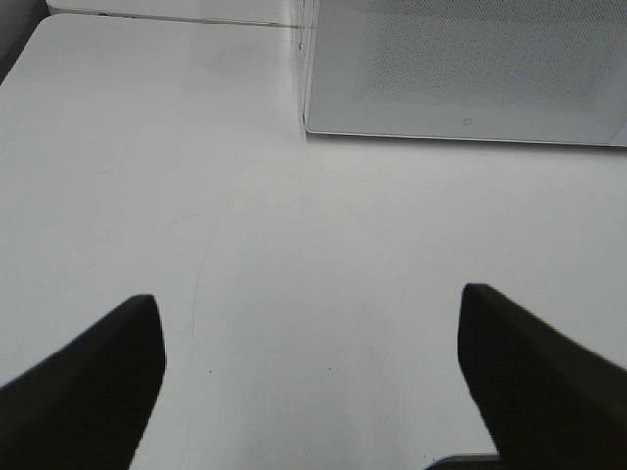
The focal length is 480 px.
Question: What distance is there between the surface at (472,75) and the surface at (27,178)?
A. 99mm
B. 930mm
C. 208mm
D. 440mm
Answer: D

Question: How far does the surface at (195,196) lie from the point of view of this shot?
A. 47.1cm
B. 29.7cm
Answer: A

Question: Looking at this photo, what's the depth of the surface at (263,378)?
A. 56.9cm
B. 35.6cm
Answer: B

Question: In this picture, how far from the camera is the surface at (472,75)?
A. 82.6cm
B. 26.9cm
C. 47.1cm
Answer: C

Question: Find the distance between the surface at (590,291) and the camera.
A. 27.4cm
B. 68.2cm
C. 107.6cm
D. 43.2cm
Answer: D

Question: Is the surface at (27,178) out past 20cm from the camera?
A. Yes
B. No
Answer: A

